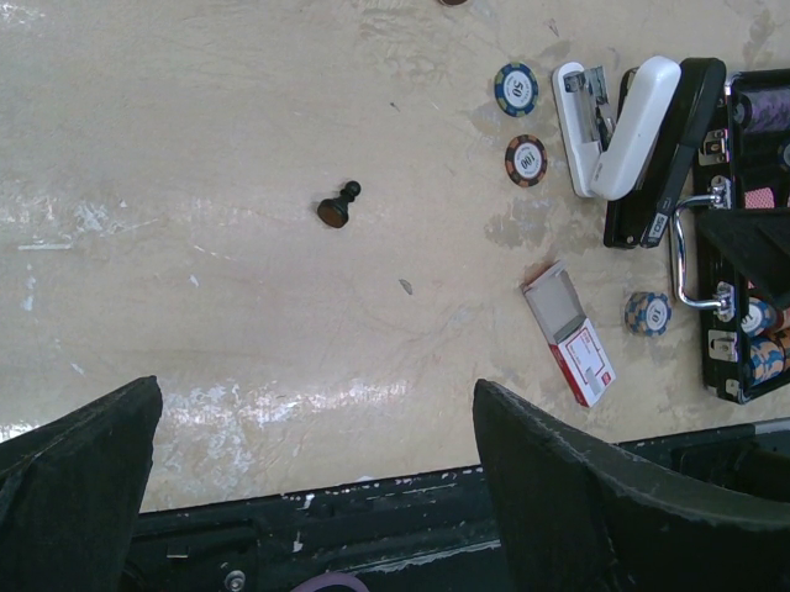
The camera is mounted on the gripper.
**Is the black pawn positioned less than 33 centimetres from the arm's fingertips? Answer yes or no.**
yes

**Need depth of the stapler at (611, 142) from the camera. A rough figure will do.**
39 centimetres

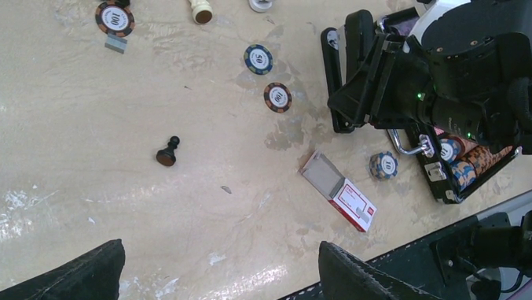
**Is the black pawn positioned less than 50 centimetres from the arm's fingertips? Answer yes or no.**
yes

